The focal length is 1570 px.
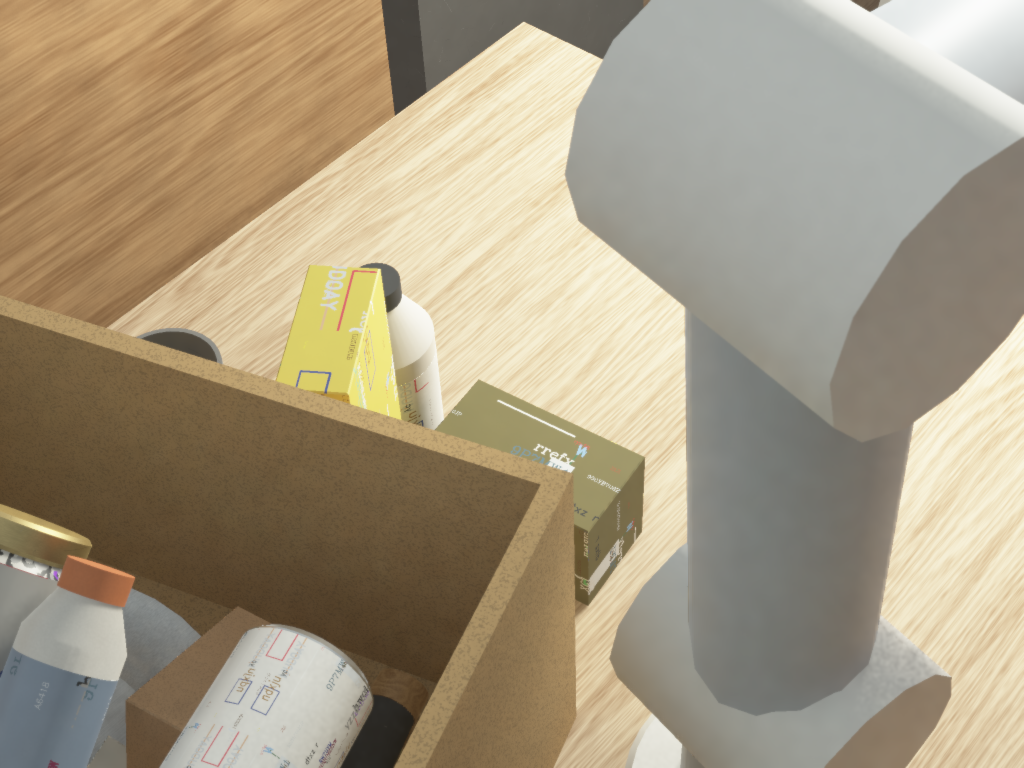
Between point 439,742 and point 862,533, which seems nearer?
point 862,533

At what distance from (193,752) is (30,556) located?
116 mm

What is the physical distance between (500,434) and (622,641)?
0.730ft

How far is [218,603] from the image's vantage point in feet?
3.043

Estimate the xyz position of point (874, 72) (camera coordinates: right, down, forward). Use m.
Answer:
(0.101, -0.087, 0.435)

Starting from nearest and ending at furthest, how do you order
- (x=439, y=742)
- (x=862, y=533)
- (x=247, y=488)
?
1. (x=862, y=533)
2. (x=439, y=742)
3. (x=247, y=488)

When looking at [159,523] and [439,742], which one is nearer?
[439,742]

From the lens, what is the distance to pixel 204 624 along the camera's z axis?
91.9cm

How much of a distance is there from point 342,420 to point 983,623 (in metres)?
0.409

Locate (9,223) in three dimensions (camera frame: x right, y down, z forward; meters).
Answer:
(-0.392, -0.125, 1.221)

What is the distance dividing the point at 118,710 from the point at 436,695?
0.258 meters

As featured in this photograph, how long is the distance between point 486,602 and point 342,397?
152 millimetres

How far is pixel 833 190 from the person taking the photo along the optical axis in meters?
0.419

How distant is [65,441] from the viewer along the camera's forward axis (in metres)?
0.859

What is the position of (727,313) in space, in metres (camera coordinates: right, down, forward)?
(0.063, -0.021, 0.456)

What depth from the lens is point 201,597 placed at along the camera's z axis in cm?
93.1

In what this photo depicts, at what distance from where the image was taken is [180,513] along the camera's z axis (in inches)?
34.05

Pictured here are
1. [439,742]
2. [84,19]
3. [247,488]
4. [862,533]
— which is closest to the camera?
[862,533]

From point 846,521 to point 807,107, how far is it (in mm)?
178

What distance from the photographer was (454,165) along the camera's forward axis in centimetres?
118.7

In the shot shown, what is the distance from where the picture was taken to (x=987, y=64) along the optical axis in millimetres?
516

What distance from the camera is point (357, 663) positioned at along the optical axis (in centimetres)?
89.8

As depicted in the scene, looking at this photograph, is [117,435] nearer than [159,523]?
Yes
